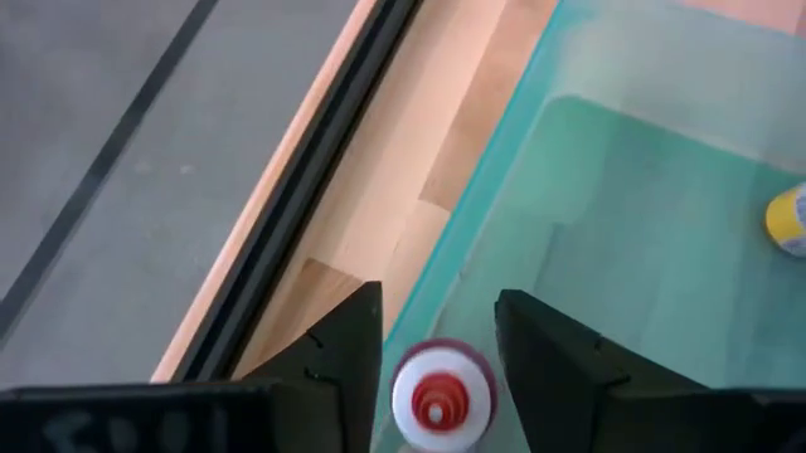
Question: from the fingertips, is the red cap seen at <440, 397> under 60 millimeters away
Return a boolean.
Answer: true

